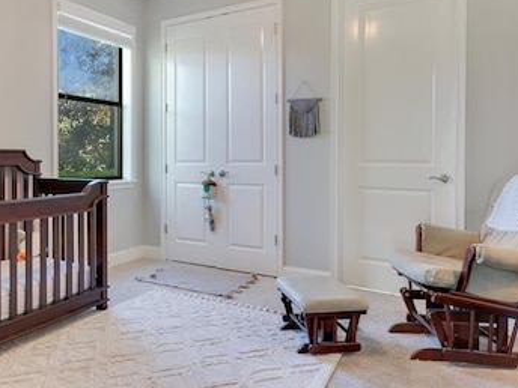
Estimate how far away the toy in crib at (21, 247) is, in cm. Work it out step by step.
Edges: (22, 229), (20, 261)
Real size ≈ 20.8 cm
Size in pixels = √((22 - 20)² + (261 - 229)²) = 32 px
Focal length ≈ 430 px
Distance = focal length · real size / size in pixels = 430 · 20.8 / 32 = 279.5 cm
